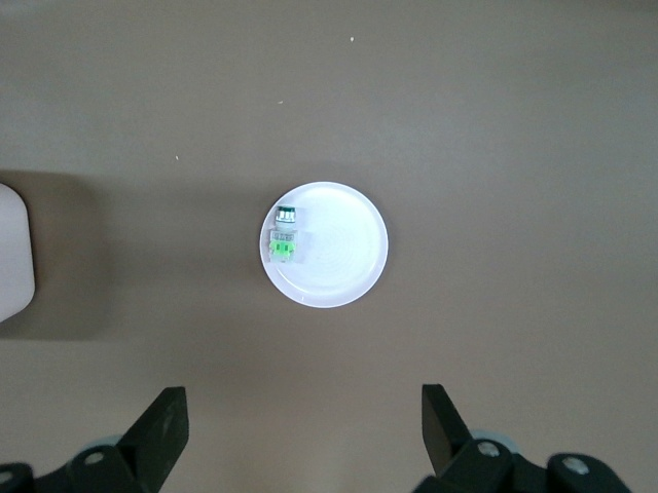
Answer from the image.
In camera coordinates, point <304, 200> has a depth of 576 millimetres.
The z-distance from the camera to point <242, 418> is 643 millimetres.
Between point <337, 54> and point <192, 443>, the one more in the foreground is point <337, 54>.
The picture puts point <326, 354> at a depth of 625 millimetres.
